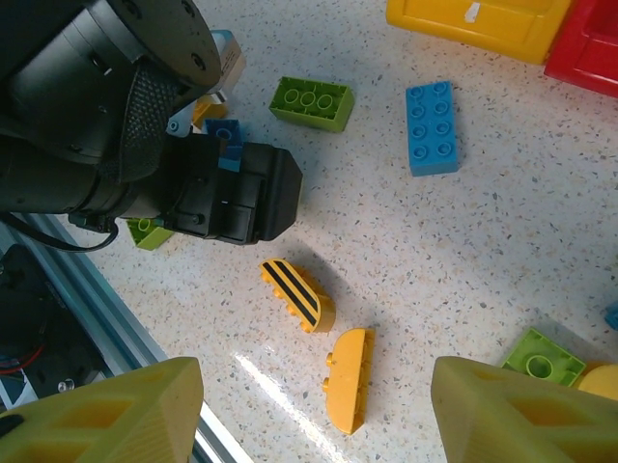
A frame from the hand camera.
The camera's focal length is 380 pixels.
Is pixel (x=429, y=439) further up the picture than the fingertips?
No.
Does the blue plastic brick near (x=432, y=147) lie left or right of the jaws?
The blue plastic brick near (x=432, y=147) is positioned to the gripper's right.
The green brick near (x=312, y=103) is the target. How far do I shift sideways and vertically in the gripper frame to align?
To center the green brick near (x=312, y=103) on the tool axis, the gripper moves 1 millimeter left and 33 millimeters up.
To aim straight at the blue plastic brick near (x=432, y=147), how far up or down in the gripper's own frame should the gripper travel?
The up/down offset of the blue plastic brick near (x=432, y=147) from the tool axis, in the gripper's own frame, is 11 millimeters up.
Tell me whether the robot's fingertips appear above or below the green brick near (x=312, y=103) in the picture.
The robot's fingertips appear below the green brick near (x=312, y=103) in the picture.
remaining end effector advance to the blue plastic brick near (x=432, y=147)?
The fingertips would come level with the blue plastic brick near (x=432, y=147) after a forward move of 194 millimeters.
